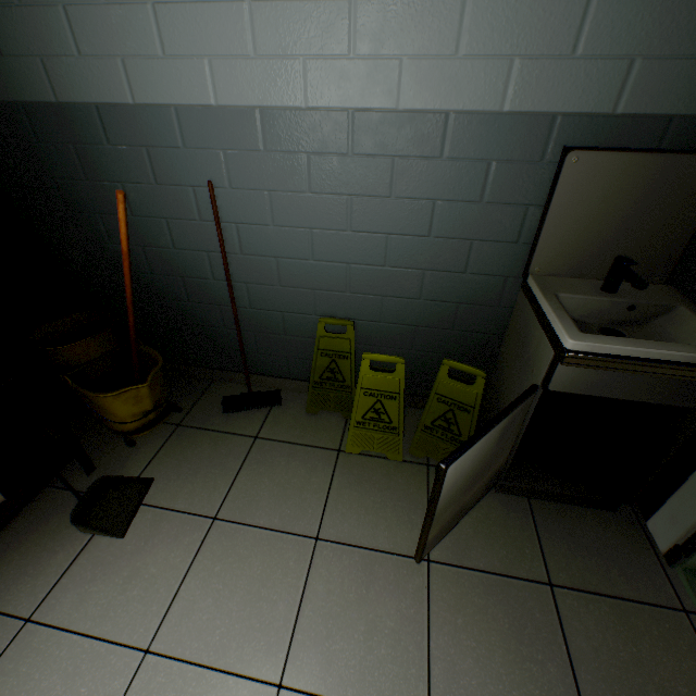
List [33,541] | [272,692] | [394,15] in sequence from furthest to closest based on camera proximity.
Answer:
[33,541] > [394,15] > [272,692]

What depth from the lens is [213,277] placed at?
2.02 metres

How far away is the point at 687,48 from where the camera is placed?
3.84ft

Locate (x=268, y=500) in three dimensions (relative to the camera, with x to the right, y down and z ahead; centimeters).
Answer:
(-40, 76, 173)

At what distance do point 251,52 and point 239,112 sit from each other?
0.22 metres

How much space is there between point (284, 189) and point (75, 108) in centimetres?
104

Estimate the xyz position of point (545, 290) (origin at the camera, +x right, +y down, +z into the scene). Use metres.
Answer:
(0.84, -0.24, 1.49)

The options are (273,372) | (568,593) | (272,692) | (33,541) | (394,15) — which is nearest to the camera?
(272,692)

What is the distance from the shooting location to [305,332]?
212cm

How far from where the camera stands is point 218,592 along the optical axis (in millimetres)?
1408

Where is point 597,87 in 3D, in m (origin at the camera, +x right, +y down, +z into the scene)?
(0.91, -0.95, 1.27)

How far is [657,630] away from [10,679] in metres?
2.34

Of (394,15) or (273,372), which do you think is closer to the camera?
(394,15)

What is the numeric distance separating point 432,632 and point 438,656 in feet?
0.23

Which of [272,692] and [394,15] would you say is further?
[394,15]

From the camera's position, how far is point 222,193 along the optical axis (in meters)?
1.73

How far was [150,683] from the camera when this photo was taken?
1185 mm

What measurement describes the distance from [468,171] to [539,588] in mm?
1772

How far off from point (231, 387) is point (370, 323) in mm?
1108

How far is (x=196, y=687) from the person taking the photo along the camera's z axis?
1.18 meters

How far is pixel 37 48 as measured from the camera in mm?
1520

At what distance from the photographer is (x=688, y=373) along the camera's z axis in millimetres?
1127

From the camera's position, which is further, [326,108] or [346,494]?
[346,494]
